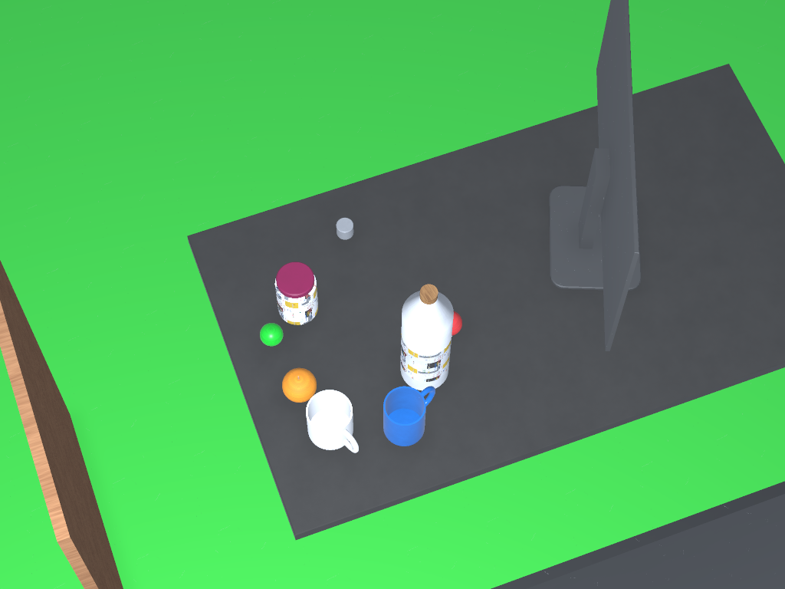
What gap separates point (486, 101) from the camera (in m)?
3.97

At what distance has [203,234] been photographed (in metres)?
3.08

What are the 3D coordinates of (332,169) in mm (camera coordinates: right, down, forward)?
(-144, -299, 3883)

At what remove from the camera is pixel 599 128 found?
9.926ft

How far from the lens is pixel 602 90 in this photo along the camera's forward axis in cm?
299.4

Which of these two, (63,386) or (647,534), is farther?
(63,386)

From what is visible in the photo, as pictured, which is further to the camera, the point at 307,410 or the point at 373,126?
the point at 373,126

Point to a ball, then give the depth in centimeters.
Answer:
[271, 334], 294.7 centimeters

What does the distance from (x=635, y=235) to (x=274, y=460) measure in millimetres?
789

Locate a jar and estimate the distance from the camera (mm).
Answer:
[297, 293], 2893 mm

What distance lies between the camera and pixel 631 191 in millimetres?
2562

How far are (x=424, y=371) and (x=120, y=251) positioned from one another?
1167 millimetres

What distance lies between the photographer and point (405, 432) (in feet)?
9.31

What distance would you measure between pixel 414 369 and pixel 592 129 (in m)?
0.66

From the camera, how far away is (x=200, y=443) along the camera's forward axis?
356.8cm

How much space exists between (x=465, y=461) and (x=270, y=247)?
1.840ft

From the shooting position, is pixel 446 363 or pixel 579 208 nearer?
pixel 446 363

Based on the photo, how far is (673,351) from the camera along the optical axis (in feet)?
9.78

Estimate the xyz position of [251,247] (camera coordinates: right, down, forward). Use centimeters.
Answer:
(-26.6, -8.9, 307.3)
